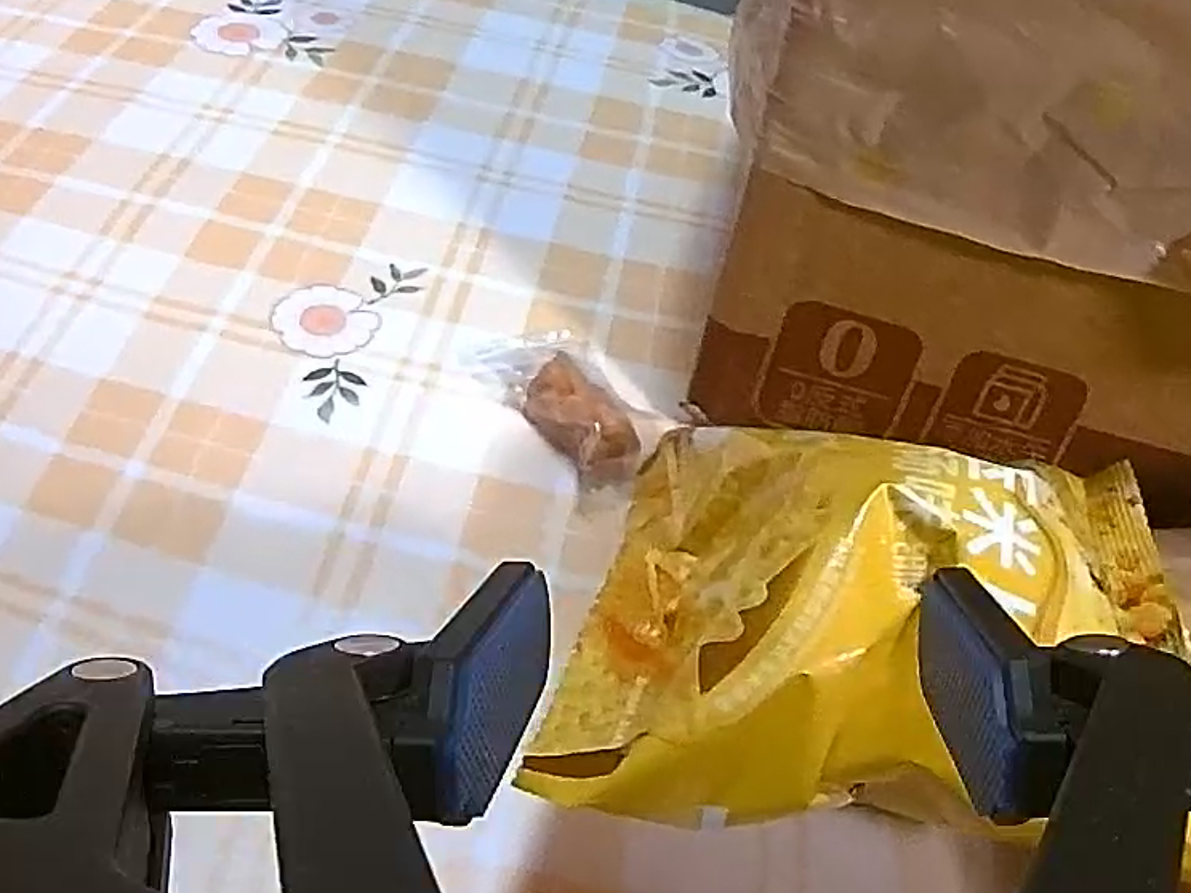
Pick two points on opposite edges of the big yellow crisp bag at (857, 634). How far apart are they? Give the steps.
True size: about 6.5 cm
Opposite edges: (848, 800), (868, 439)
Size in pixels = sqrt((868 - 848)^2 + (800 - 439)^2) = 362 px
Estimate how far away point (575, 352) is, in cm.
32.9
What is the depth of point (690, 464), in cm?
23.2
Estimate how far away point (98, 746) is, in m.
0.078
